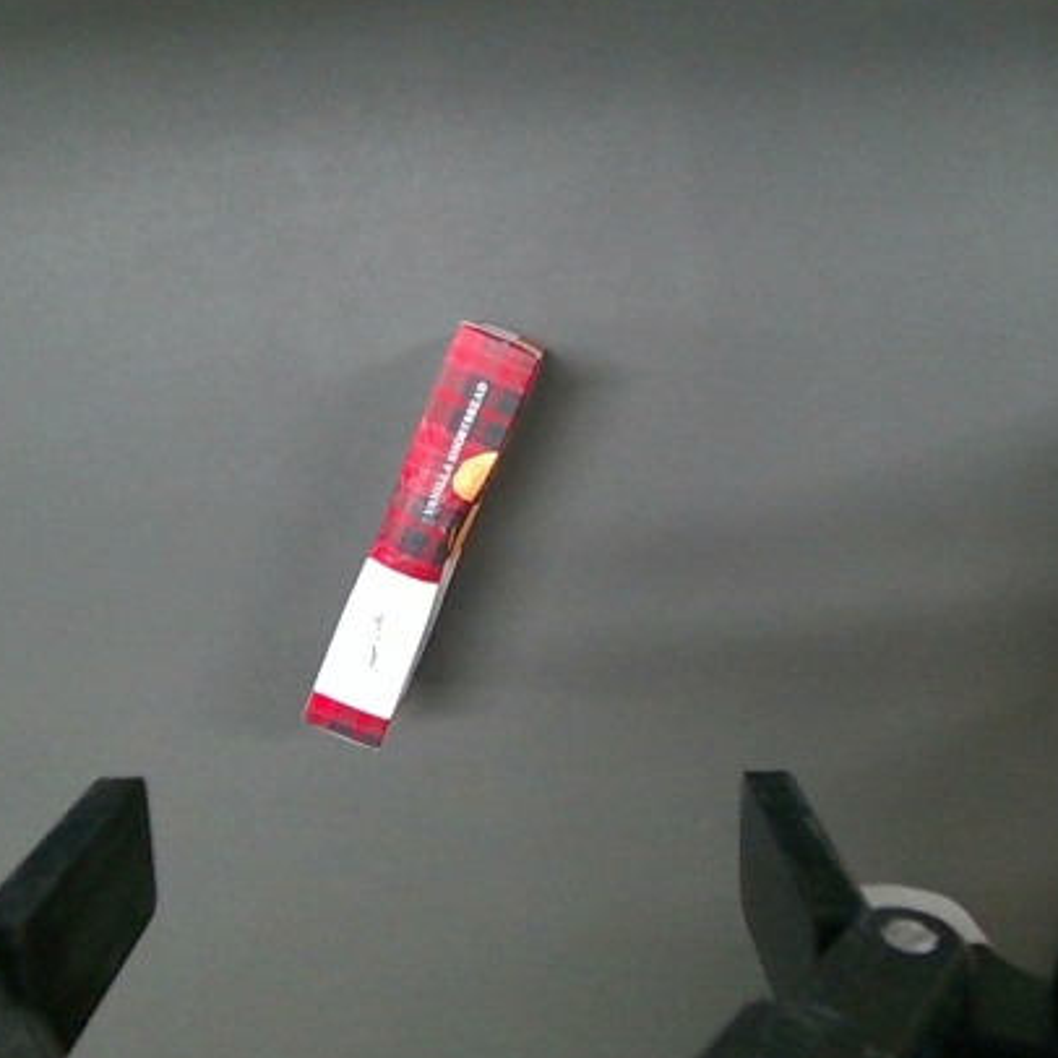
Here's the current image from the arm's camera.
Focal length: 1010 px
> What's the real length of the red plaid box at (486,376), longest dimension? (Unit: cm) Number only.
21.7
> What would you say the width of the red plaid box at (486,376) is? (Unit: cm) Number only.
3.8
